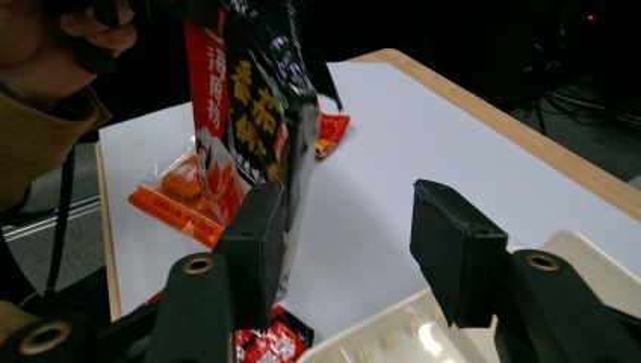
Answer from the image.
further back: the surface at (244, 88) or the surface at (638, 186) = the surface at (638, 186)
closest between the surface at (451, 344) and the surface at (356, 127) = the surface at (451, 344)
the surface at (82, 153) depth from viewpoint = 149.0 cm
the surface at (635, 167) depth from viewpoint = 132.8 cm
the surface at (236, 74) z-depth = 18.3 cm
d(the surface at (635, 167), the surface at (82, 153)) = 237.5 cm
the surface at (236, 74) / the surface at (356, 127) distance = 32.1 cm
